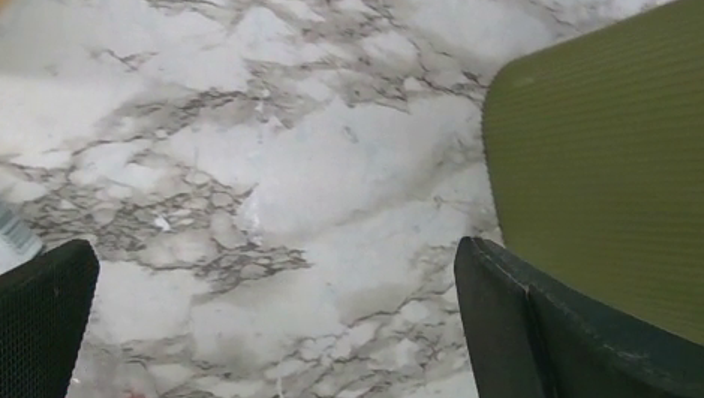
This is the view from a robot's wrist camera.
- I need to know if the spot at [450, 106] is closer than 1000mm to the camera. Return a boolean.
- true
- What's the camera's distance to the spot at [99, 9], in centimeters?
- Around 32.1cm.
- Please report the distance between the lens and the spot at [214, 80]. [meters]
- 0.355m or so.
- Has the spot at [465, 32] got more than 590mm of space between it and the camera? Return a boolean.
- false
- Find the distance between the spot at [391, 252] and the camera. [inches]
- Maybe 16.4in.
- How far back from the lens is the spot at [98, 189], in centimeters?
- I'd say 31.9cm.
